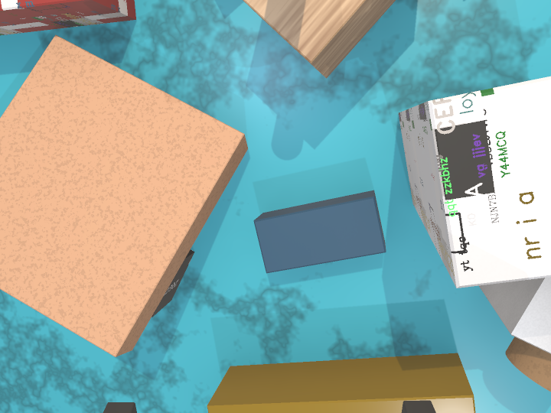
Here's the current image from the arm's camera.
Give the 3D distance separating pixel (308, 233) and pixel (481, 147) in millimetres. ~141 mm.
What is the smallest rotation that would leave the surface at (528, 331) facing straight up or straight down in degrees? ~0°.
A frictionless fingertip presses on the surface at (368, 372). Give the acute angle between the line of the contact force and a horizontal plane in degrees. ~0°.
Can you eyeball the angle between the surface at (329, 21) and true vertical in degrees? ~90°.
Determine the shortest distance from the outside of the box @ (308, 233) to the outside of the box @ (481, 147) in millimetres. ~19 mm.
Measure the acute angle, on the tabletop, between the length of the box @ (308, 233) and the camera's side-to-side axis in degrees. ~13°.
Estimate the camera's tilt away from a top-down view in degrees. ~15°.
